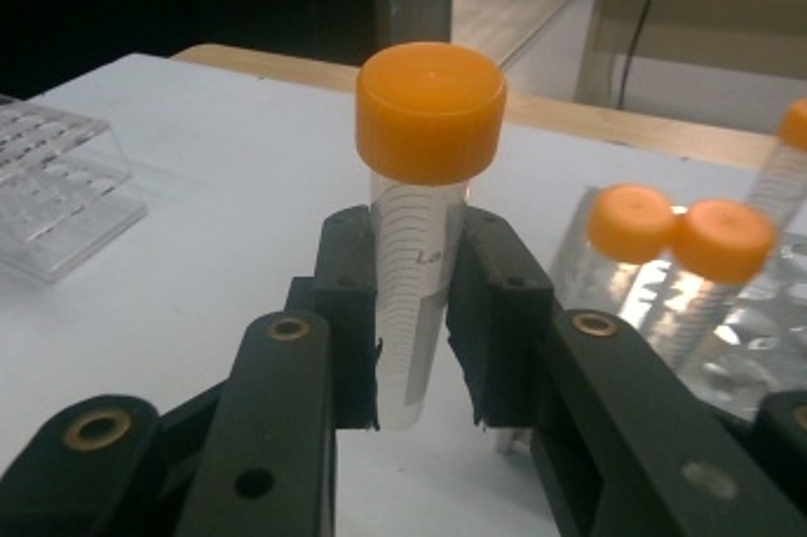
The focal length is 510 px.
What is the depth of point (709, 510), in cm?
4.3
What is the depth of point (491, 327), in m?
0.08
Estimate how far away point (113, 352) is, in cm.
27.0
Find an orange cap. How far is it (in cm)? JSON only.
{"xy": [432, 85], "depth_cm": 6.0}
